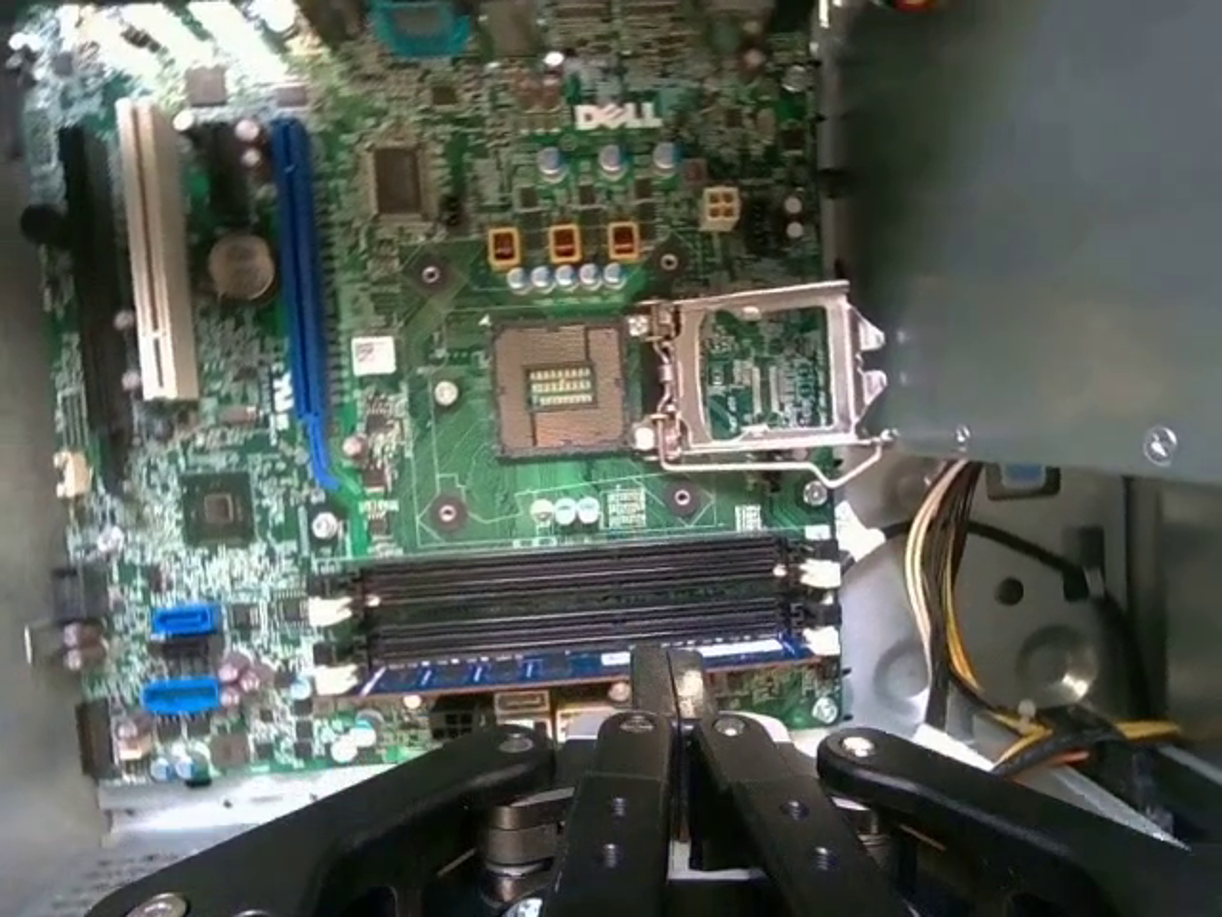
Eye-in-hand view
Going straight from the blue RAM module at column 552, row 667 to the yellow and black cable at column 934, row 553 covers 130 mm.
